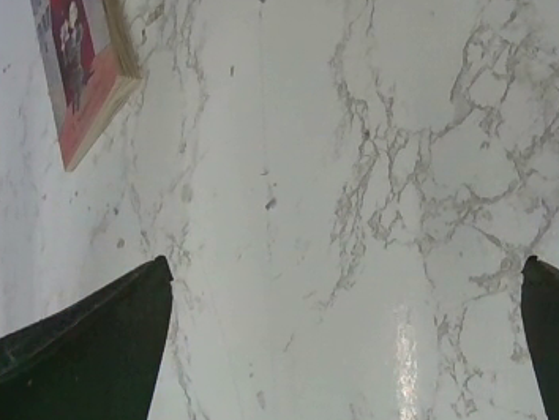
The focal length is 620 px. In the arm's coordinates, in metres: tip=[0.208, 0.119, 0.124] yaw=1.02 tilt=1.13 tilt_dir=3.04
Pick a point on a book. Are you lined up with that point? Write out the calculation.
Book: pixel (93, 76)
Where the gripper would land if it went straight down: (553, 262)
Error right in the image ≈ -0.350 m
Error up in the image ≈ 0.137 m
Image right, in the arm's axes = (cos(yaw), sin(yaw)) = (cos(1.02), sin(1.02)) = (0.523, 0.852)
Image up, in the arm's axes = (-sin(yaw), cos(yaw)) = (-0.852, 0.523)
Move = error right * image right + error up * image up = -0.350 * (0.523, 0.852) + 0.137 * (-0.852, 0.523) = (-0.300, -0.227) m
Target = tip + move = (0.208, 0.119) + (-0.300, -0.227) = (-0.092, -0.108) m
Distance to move = sqrt((-0.300)^2 + (-0.227)^2) = 0.376 m
Lined up (within 0.02 m)? 0.376 >= 0.02, so no
